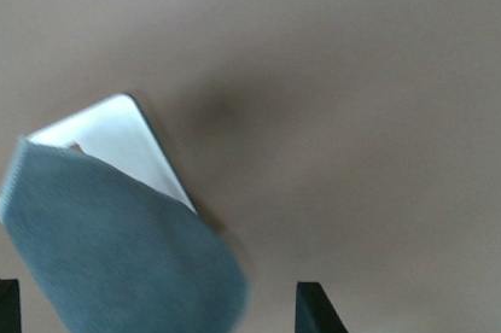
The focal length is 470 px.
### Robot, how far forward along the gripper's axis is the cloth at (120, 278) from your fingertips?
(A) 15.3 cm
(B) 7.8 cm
(A) 15.3 cm

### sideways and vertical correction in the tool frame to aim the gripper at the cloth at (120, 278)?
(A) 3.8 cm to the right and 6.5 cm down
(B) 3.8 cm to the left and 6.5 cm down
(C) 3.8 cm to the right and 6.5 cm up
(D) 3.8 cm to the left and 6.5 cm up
(B) 3.8 cm to the left and 6.5 cm down

